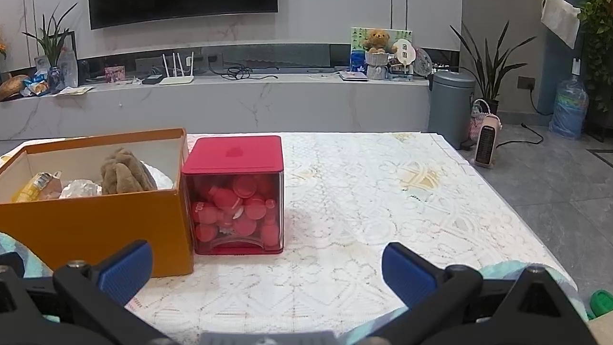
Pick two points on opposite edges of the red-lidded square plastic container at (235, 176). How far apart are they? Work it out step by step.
Physical size ≈ 15.4 cm
Edges: (232, 136), (232, 254)
Size in pixels = 254 - 136 = 118 px
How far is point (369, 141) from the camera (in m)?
0.77
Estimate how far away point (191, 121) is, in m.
2.00
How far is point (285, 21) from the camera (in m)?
1.97
